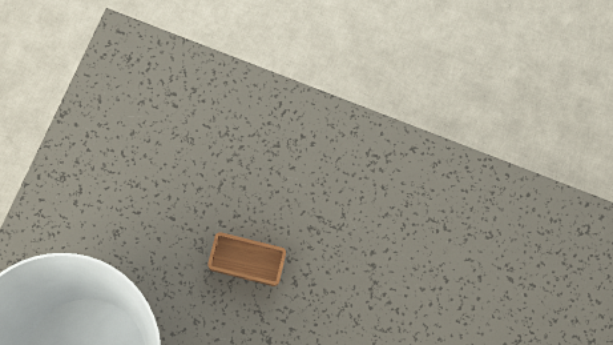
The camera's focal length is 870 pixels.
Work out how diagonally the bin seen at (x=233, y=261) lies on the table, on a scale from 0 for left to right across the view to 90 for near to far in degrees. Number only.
13
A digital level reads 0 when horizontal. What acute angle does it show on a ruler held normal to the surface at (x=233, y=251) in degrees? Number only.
90
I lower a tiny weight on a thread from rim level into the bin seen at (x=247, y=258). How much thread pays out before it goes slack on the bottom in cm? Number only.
1.5
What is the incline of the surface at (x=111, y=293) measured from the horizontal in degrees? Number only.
76
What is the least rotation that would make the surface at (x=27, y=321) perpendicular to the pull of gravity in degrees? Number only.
75
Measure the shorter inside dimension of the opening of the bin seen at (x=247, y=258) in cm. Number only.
3.8
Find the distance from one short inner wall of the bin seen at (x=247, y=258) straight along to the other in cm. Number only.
8.1
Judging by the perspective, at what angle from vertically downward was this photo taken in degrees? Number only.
14
